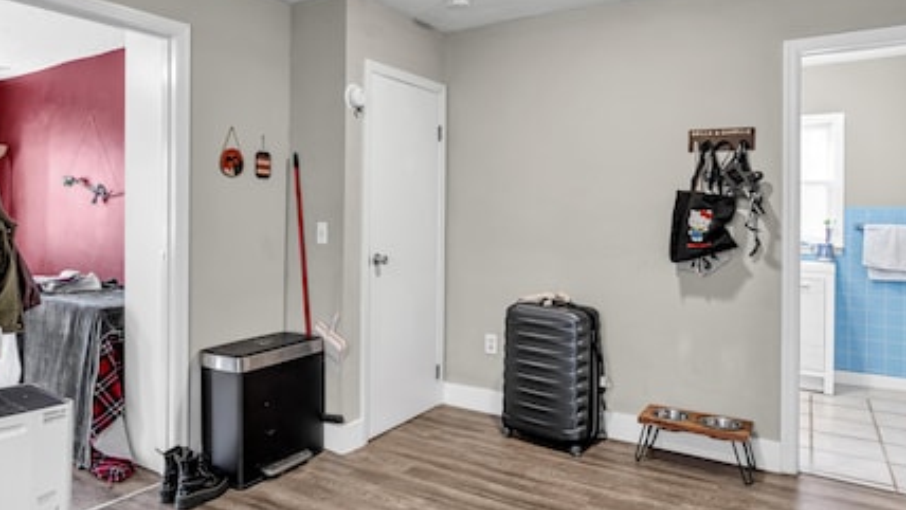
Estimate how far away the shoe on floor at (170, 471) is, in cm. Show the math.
Endpoints: (174, 446), (169, 505)
Actual size ~ 26.4 cm
Size in the image = sqrt((174 - 169)**2 + (505 - 446)**2) = 59 px
Focal length ~ 650 px
Depth = focal length * actual size / size in the image = 650 * 26.4 / 59 = 290.8 cm
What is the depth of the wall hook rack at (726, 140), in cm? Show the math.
Endpoints: (687, 140), (756, 137)
Actual size ~ 35.6 cm
Size in the image = sqrt((756 - 687)**2 + (140 - 137)**2) = 69 px
Depth = focal length * actual size / size in the image = 650 * 35.6 / 69 = 335.4 cm
